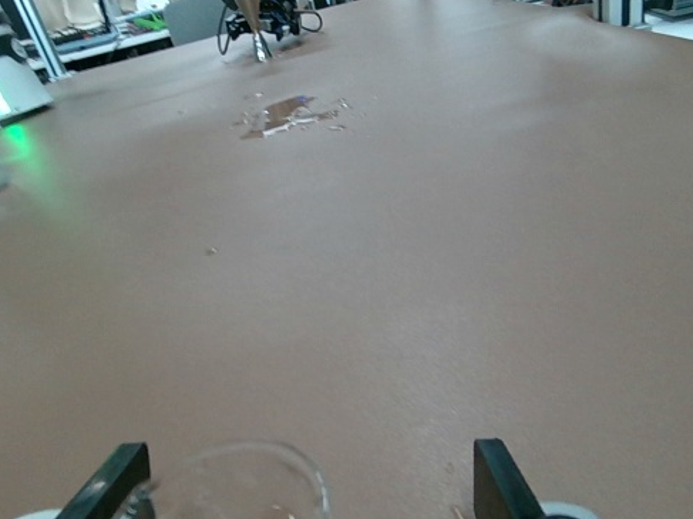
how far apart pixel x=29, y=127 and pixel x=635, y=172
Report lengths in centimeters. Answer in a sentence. The Euclidean distance from pixel x=29, y=127 to pixel x=635, y=172 measures 103.4 centimeters.
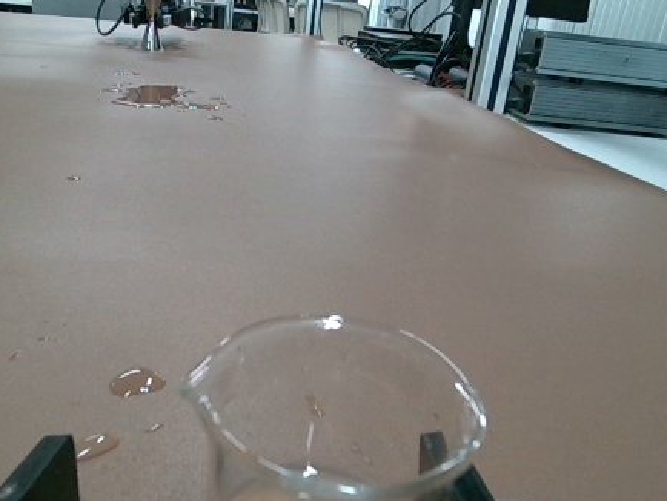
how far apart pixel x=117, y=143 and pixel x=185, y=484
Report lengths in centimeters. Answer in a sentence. The Euclidean distance from pixel x=117, y=143 to pixel x=185, y=484 measures 35.6 centimeters.
